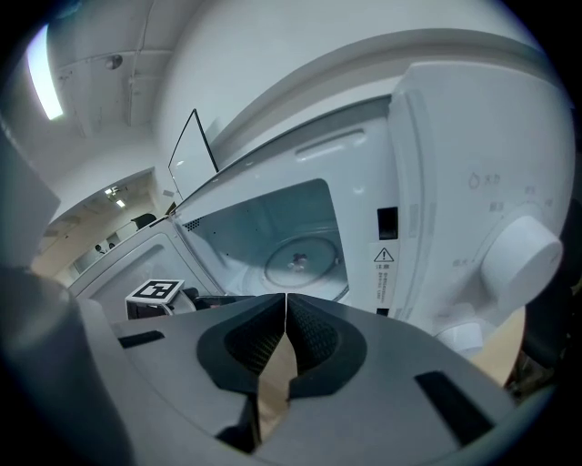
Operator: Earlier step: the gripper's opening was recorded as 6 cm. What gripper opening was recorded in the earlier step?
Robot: 6 cm
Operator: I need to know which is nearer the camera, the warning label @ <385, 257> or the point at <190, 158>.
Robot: the warning label @ <385, 257>
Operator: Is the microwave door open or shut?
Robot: The microwave door is open.
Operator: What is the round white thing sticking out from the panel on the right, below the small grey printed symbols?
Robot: It is a control knob.
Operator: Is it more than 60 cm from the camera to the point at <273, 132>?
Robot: yes
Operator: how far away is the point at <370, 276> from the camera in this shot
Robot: 9.9 cm
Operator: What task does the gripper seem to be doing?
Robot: Using a microwave
